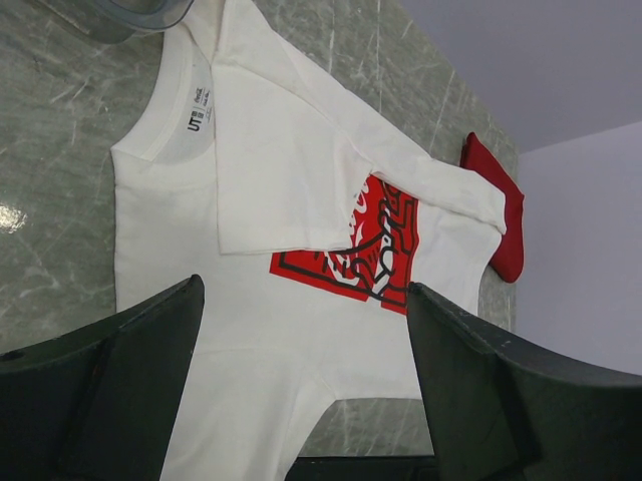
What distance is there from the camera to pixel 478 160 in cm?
75.3

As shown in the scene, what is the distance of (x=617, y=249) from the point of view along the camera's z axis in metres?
0.792

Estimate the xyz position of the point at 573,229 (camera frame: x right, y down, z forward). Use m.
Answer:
(0.562, -0.029, 0.861)

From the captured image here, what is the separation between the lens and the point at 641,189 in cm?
79.6

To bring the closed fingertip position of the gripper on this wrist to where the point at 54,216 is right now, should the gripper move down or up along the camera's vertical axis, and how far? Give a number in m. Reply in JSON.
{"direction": "up", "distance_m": 0.037}

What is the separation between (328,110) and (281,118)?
8.2 cm

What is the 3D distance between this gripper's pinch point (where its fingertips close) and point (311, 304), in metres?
0.308

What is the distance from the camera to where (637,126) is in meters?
0.838

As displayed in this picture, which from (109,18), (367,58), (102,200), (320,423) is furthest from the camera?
(367,58)

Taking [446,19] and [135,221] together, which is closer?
[135,221]

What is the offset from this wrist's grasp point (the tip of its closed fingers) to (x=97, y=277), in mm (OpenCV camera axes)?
(-169, 9, 157)

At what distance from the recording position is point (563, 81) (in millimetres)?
772

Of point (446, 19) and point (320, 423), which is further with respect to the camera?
point (446, 19)

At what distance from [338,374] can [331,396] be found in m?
0.027

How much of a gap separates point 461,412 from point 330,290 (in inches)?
15.08

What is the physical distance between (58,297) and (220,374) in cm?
15.2

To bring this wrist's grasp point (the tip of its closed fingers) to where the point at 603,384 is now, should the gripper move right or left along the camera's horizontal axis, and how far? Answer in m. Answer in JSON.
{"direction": "right", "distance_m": 0.047}

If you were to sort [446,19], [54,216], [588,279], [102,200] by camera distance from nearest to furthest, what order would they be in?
[54,216], [102,200], [446,19], [588,279]

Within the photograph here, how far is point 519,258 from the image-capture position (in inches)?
32.01

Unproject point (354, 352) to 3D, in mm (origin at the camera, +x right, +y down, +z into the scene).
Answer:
(44, 137, 493)

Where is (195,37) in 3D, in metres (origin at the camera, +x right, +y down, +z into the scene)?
(-0.124, -0.204, 0.386)

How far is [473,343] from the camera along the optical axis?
0.287 feet

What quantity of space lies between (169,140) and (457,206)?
499 mm

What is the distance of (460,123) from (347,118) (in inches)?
14.02

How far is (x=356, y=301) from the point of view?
0.501 meters

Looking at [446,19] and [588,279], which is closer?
[446,19]

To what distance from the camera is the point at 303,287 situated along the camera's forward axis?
0.447 meters
